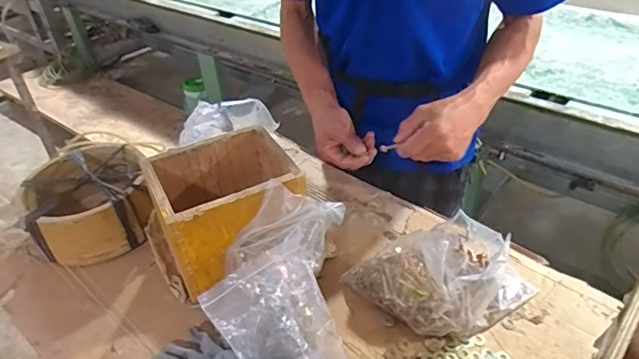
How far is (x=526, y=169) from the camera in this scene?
2.157 meters

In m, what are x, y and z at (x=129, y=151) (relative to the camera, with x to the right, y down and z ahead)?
(-0.363, -0.053, 0.937)

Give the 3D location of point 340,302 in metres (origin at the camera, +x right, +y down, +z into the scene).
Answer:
(0.032, 0.189, 0.744)

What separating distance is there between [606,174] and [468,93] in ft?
3.332

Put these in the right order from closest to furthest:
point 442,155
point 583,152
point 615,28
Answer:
point 442,155 < point 583,152 < point 615,28

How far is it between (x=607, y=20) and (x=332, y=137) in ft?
6.114

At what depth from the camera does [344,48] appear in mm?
893

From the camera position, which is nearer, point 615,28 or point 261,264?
point 261,264

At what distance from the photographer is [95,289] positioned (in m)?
0.801

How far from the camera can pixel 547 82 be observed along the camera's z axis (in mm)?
1581

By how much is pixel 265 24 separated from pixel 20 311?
1808mm

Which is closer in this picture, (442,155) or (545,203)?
(442,155)

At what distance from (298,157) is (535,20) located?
0.531m

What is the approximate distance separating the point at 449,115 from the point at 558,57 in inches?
50.16

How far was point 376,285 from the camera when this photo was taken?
2.437 ft

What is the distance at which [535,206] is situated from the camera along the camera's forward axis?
2.106 meters

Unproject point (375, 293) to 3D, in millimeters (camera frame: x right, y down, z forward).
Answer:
(85, 175, 743)

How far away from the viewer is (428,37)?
2.725ft

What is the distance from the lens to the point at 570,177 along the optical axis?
1.913m

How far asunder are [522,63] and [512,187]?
144.6 cm

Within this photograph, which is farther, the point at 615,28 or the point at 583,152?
the point at 615,28

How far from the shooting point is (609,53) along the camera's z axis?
1780 millimetres

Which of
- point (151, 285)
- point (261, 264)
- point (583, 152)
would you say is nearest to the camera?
point (261, 264)
